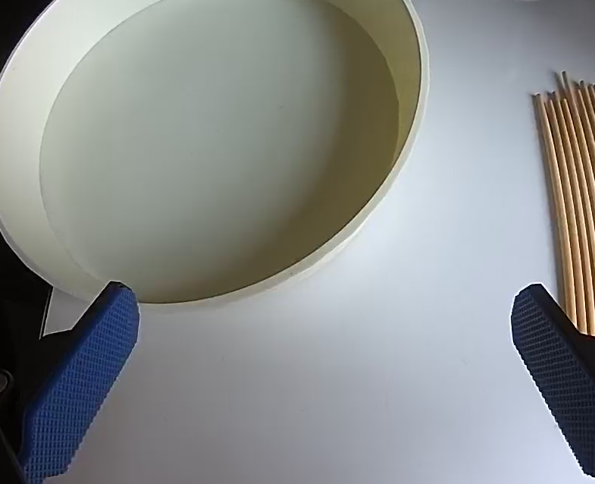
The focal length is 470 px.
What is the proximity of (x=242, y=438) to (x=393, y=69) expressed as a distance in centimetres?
25.4

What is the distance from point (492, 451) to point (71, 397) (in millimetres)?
241

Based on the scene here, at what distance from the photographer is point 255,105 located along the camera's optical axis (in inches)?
11.73

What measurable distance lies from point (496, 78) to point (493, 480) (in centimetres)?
28.2

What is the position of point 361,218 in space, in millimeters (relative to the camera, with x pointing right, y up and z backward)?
(29, 11, -208)

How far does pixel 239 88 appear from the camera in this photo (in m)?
0.304

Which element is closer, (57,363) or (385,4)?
(57,363)

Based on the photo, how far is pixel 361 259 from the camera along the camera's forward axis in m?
0.284

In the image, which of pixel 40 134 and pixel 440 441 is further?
pixel 40 134

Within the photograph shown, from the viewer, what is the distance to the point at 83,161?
30.0 centimetres

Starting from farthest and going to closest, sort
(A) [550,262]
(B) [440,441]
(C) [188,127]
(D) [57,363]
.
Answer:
1. (C) [188,127]
2. (A) [550,262]
3. (B) [440,441]
4. (D) [57,363]

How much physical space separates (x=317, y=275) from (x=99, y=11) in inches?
10.61

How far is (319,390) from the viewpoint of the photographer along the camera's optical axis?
26.3 centimetres

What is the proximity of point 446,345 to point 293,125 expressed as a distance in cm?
16.7

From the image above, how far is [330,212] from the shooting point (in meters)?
0.269

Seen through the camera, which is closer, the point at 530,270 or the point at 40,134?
the point at 530,270

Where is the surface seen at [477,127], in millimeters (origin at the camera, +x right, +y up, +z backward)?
(127, 78, -303)

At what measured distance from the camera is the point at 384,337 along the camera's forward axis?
0.268 metres

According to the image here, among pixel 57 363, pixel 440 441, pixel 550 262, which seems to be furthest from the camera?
pixel 550 262

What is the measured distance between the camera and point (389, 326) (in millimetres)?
270

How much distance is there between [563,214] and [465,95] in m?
0.113

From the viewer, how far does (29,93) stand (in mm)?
292

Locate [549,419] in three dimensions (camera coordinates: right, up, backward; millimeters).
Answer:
(148, -115, -239)
